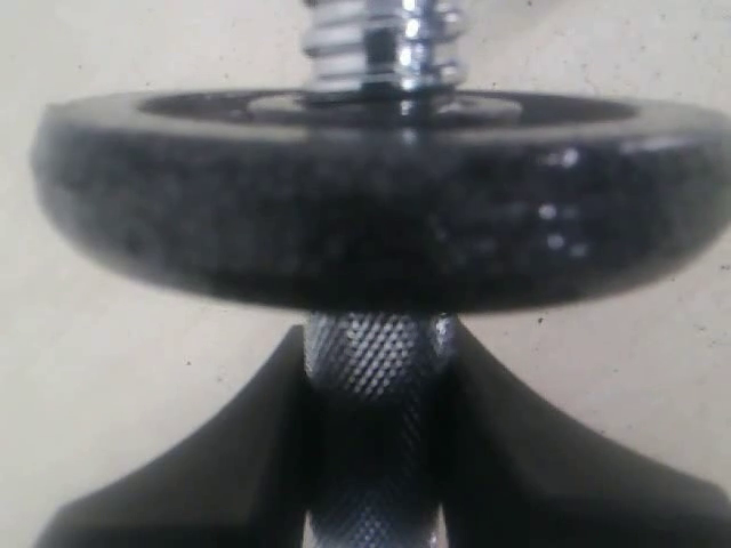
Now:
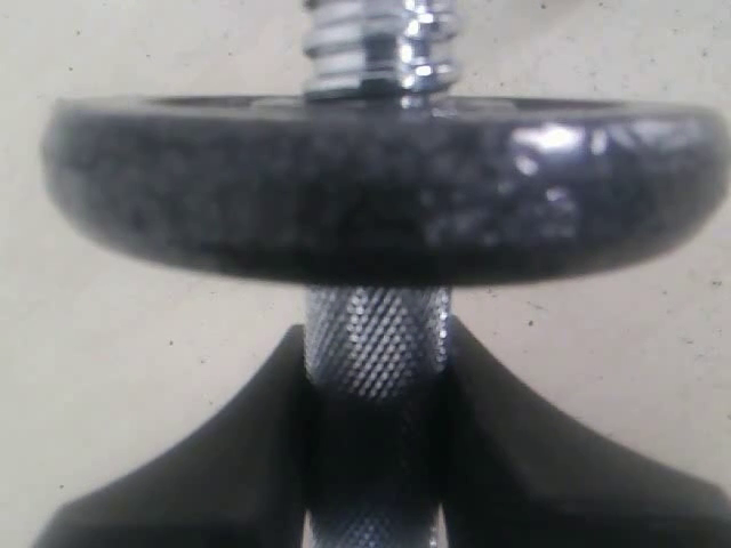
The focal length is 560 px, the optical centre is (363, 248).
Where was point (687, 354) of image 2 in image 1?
[699, 342]
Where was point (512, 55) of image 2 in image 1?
[501, 53]
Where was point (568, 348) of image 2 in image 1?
[578, 344]
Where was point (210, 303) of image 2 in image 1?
[219, 321]
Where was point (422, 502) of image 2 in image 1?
moved
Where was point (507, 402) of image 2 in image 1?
[505, 407]
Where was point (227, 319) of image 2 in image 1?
[237, 336]
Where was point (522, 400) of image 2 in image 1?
[521, 404]
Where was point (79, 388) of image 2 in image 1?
[97, 414]
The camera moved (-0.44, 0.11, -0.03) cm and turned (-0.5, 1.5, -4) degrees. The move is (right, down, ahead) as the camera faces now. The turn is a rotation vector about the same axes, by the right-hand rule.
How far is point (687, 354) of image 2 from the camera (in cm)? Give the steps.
Match in image 1: (699, 342)
Lens distortion: small
With the camera's turn undone = (699, 342) rotated by (0.5, -1.5, 4) degrees = (672, 358)
Disparity in x = 672 - 687 = -15 px
Pixels from centre = 672 - 363 = 309 px
Depth = (focal length * move right - pixels from centre * move ahead) / disparity = (560 * (-0.44) - 309 * (-0.03)) / (-15) = (-246.4 - (-9.27)) / (-15) = -237.13 / (-15) = 15.8 cm
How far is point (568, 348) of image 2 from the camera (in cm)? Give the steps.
Match in image 1: (578, 344)
Lens distortion: small
With the camera's turn undone = (578, 344) rotated by (0.5, -1.5, 4) degrees = (554, 352)
Disparity in x = 554 - 568 = -14 px
Pixels from centre = 554 - 363 = 191 px
Depth = (focal length * move right - pixels from centre * move ahead) / disparity = (560 * (-0.44) - 191 * (-0.03)) / (-14) = (-246.4 - (-5.73)) / (-14) = -240.67 / (-14) = 17.2 cm
